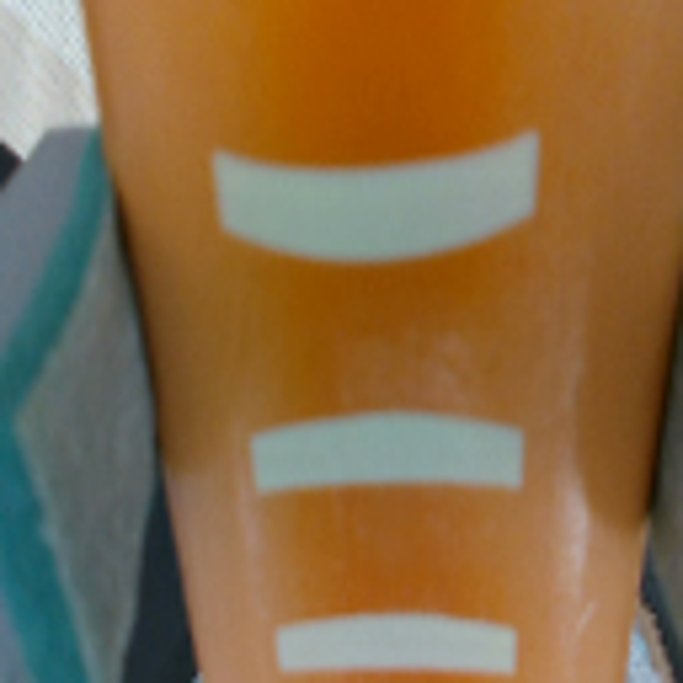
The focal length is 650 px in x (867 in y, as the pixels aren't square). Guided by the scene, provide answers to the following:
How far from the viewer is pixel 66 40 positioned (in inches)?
9.95

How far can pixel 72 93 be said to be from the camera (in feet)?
0.84

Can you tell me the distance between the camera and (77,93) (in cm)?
25.8

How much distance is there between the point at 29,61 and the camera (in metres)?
0.25
